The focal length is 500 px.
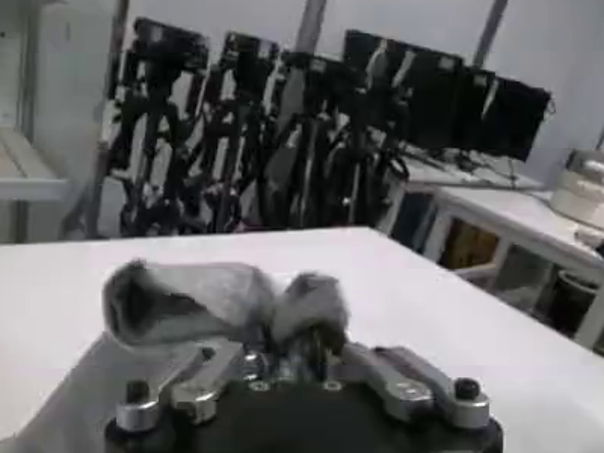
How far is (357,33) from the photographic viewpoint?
6.767 feet

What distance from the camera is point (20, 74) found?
1.103 metres

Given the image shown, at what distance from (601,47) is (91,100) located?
12.186 feet

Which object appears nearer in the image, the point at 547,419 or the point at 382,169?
the point at 547,419

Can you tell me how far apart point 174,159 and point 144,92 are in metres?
0.211

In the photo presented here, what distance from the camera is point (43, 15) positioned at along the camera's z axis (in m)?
1.086

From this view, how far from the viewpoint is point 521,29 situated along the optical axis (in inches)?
113.12

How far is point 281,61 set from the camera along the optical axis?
156.6 cm

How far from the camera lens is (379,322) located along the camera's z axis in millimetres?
628

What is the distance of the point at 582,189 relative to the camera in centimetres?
162.4

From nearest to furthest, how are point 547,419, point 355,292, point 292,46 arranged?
point 547,419 < point 355,292 < point 292,46

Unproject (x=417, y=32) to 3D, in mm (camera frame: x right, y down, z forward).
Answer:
(536, -912, 2371)

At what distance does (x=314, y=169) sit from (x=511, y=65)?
195.9 cm

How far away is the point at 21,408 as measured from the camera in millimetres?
337

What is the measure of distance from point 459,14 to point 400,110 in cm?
120.4

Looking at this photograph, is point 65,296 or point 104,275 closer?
point 65,296

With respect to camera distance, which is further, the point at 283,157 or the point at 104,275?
the point at 283,157

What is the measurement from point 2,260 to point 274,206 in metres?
1.194

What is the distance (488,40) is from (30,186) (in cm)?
255.6

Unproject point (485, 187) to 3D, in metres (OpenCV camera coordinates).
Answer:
(0.670, -0.143, 1.901)

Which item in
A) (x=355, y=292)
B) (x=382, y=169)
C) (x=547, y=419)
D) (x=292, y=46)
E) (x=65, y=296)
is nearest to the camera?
(x=65, y=296)

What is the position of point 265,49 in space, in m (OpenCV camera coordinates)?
(-0.100, -0.467, 1.297)

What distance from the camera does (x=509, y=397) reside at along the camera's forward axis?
21.60 inches
